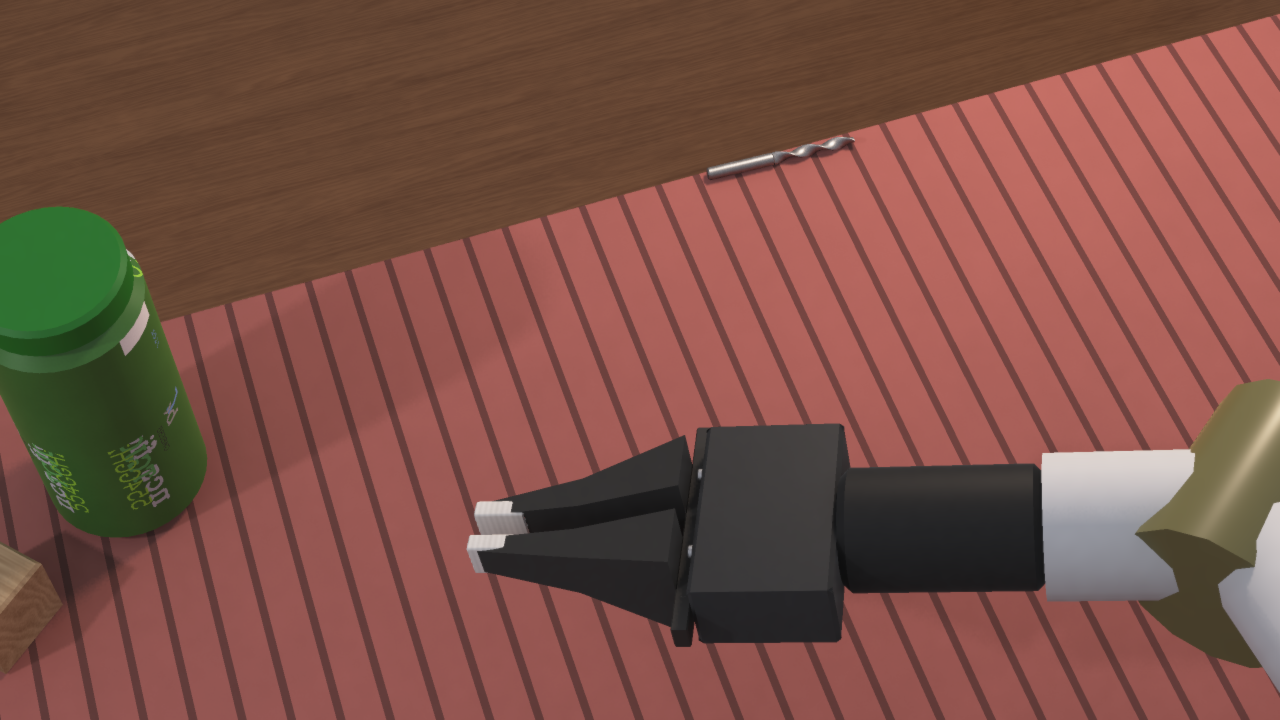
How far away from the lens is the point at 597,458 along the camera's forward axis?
3.024ft

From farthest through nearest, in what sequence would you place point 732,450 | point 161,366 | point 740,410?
1. point 740,410
2. point 161,366
3. point 732,450

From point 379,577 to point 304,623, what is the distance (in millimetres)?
36

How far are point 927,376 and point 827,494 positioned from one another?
0.210 m

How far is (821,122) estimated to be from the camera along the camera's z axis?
6.726ft

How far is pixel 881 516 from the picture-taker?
726mm

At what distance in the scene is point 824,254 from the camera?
3.216ft

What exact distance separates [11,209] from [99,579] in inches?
47.45

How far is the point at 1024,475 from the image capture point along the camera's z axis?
725 mm

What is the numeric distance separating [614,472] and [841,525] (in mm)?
88

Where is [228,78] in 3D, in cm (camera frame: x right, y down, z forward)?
(-39.9, -27.3, 210.8)

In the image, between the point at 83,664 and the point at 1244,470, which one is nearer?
the point at 1244,470

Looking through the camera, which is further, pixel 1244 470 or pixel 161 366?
pixel 161 366

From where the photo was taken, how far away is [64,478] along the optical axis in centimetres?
86.6

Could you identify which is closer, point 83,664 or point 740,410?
point 83,664

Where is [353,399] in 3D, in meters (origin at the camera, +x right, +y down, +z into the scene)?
(-0.124, 0.017, 0.943)

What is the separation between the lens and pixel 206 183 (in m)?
2.032

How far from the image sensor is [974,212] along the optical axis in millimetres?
991

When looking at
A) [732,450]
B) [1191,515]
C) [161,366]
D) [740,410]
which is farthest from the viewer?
[740,410]

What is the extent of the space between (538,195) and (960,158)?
3.384ft

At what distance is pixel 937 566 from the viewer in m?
0.724

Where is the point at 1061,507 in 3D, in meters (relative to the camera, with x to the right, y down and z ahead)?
(0.138, 0.048, 0.711)

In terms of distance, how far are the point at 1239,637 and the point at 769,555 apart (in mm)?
156
